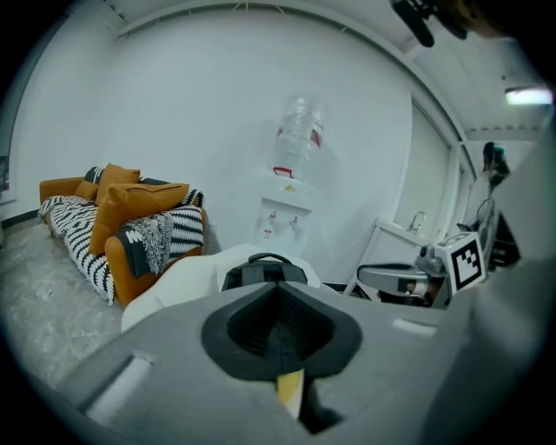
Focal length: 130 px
how far apart the spot at [204, 246] and the spot at [287, 187]
Use centimetres. 80.3 cm
Give me the range from the camera to the spot at [330, 201]. Use centimetres. 93.9 cm
What distance is the spot at [204, 246] from the camera at in centimetres? 94.3 cm
Report the point-to-point distance between the spot at [279, 135] and the spot at [361, 271]. Use centimetres. 66.6 cm
Does the spot at [312, 254] lie beyond 60 cm of the camera? Yes or no? Yes
Is the spot at [287, 187] in excess of 100 cm from the lens? Yes or no? No
For this photo, is the spot at [387, 246] or the spot at [361, 271] closer to the camera? The spot at [361, 271]
